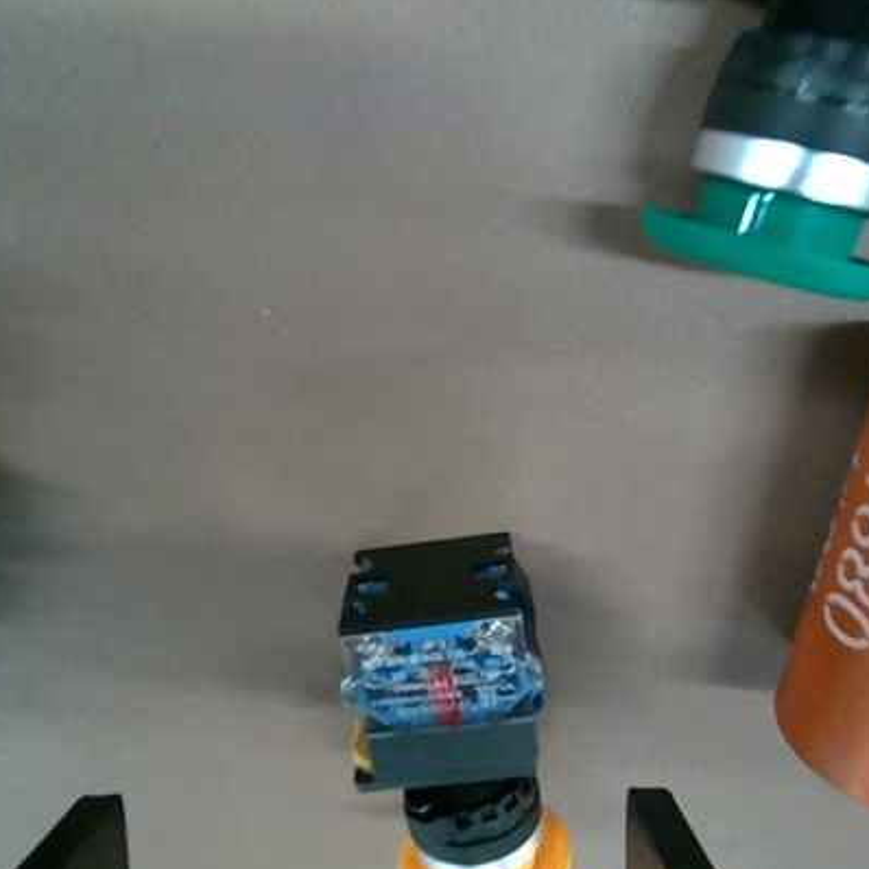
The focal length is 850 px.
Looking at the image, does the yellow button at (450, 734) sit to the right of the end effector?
yes
